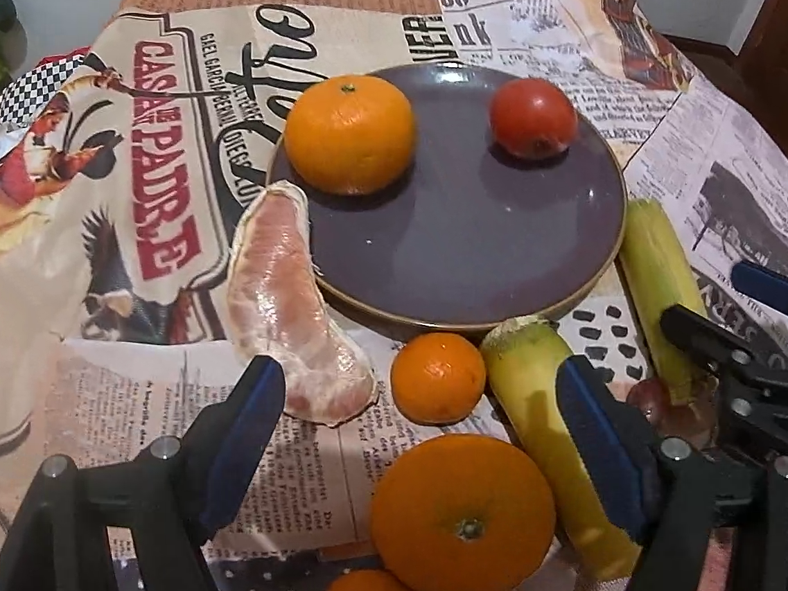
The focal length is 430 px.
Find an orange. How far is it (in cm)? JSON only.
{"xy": [349, 135], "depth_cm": 19.0}
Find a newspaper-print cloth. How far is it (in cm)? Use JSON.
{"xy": [68, 307], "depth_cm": 17.0}
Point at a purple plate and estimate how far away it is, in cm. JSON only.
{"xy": [480, 238], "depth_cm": 21.4}
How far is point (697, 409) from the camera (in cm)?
17.1
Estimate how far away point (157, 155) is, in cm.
23.5
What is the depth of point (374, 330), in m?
0.188
